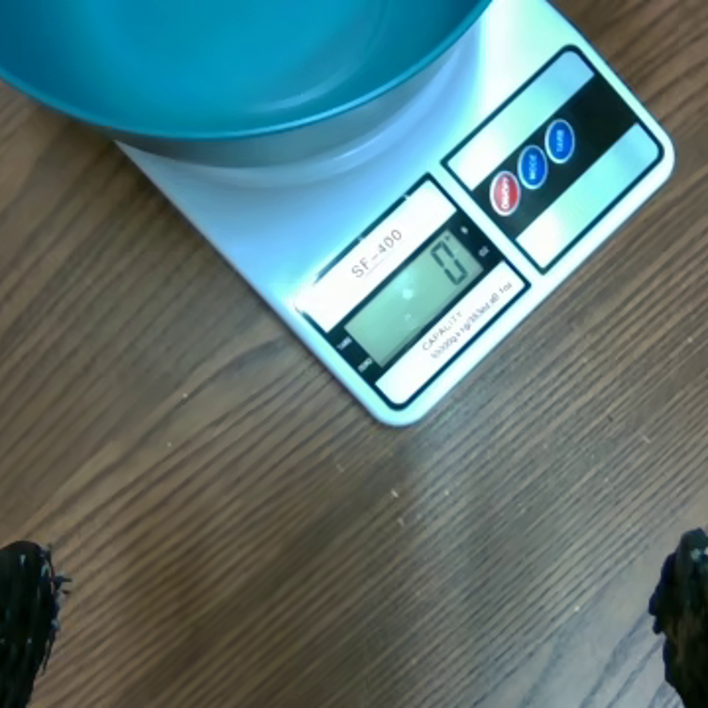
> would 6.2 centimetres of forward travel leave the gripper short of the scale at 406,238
yes
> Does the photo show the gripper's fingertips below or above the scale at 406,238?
below
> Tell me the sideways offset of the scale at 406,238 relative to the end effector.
1.4 centimetres to the right
